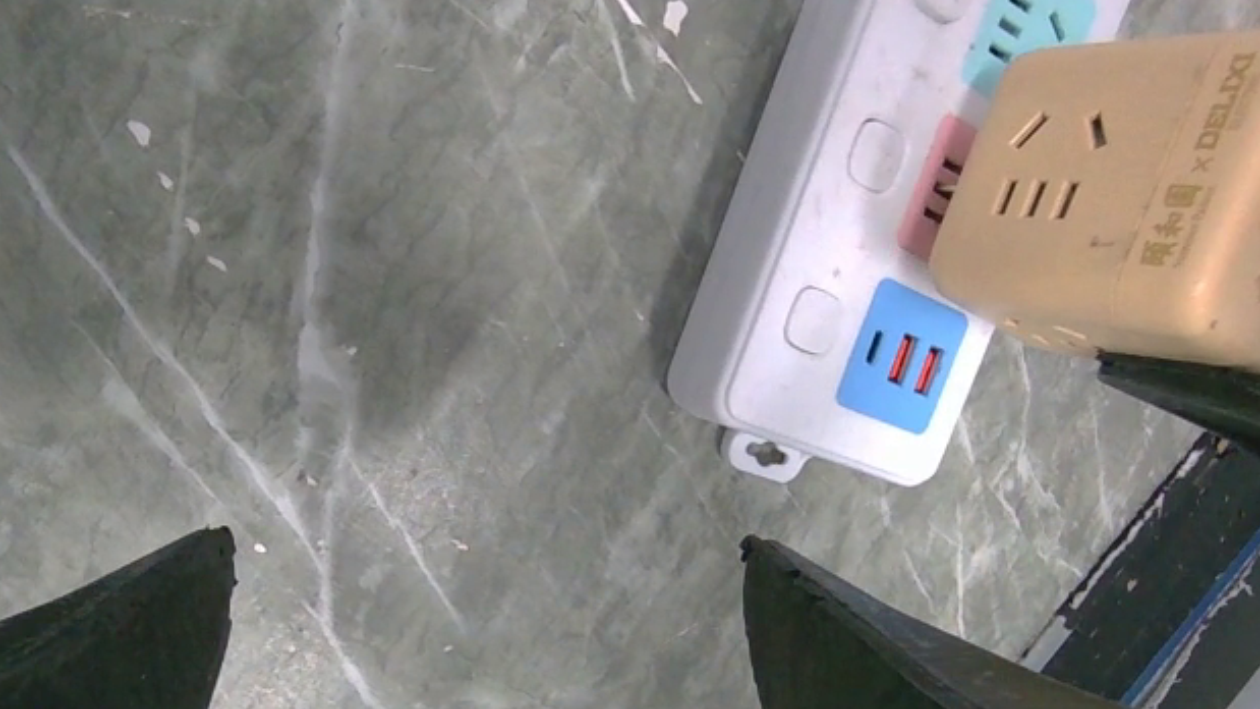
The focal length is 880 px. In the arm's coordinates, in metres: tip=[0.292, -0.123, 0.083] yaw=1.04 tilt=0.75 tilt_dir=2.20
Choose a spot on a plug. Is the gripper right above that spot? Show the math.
Plug: at (1155, 221)
Going straight down, the gripper lands at: (393, 458)
Gap right in the picture ≈ 0.123 m
Gap up in the picture ≈ 0.057 m
Picture right, in the arm's axes = (cos(yaw), sin(yaw)) = (cos(1.04), sin(1.04)) = (0.506, 0.862)
Picture up, in the arm's axes = (-sin(yaw), cos(yaw)) = (-0.862, 0.506)
Move = gap right × picture right + gap up × picture up = 0.123 × (0.506, 0.862) + 0.057 × (-0.862, 0.506) = (0.013, 0.135) m
Target = tip + move = (0.292, -0.123) + (0.013, 0.135) = (0.305, 0.012) m
Length of the move = √(0.013² + 0.135²) = 0.136 m
Lined up (within 0.02 m)? 0.136 ≥ 0.02, so no
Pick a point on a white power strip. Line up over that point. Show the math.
White power strip: at (825, 361)
Going straight down, the gripper lands at: (393, 458)
Gap right in the picture ≈ 0.103 m
Gap up in the picture ≈ 0.024 m
Picture right, in the arm's axes = (cos(yaw), sin(yaw)) = (cos(1.04), sin(1.04)) = (0.506, 0.862)
Picture up, in the arm's axes = (-sin(yaw), cos(yaw)) = (-0.862, 0.506)
Move = gap right × picture right + gap up × picture up = 0.103 × (0.506, 0.862) + 0.024 × (-0.862, 0.506) = (0.031, 0.101) m
Target = tip + move = (0.292, -0.123) + (0.031, 0.101) = (0.323, -0.022) m
Length of the move = √(0.031² + 0.101²) = 0.106 m
Lined up before moving (within 0.02 m)? 0.106 ≥ 0.02, so no
